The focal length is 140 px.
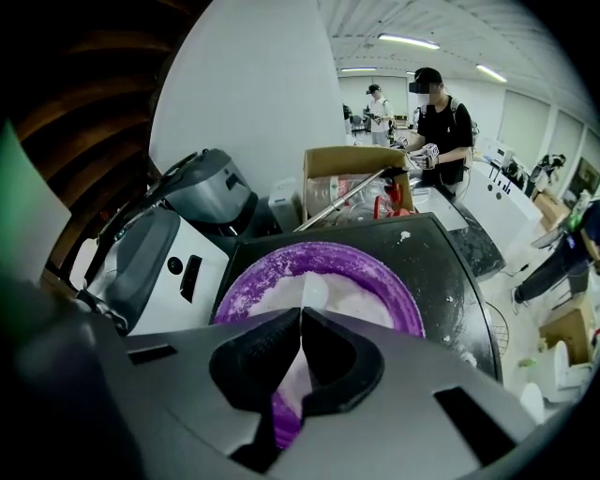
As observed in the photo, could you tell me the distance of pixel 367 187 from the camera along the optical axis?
649 millimetres

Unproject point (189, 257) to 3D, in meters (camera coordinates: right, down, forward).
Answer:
(-0.379, 0.059, 0.402)

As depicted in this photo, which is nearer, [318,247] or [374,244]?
[318,247]

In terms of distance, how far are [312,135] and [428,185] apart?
97.5 centimetres

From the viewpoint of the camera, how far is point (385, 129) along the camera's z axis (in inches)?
85.99

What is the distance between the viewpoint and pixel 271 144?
3.302 feet

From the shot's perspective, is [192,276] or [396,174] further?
[396,174]

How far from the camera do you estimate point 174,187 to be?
0.587 meters

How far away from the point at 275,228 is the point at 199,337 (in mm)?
1173

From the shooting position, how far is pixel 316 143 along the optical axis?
3.446 ft

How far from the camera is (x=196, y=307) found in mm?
359

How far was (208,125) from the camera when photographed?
2.666ft

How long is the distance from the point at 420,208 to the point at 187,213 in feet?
4.769

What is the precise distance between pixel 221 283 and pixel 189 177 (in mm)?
649

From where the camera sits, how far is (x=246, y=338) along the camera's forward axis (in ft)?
0.198

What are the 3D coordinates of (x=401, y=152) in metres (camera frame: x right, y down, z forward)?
(0.531, -0.469, 0.593)

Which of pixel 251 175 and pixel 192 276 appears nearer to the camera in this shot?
pixel 192 276
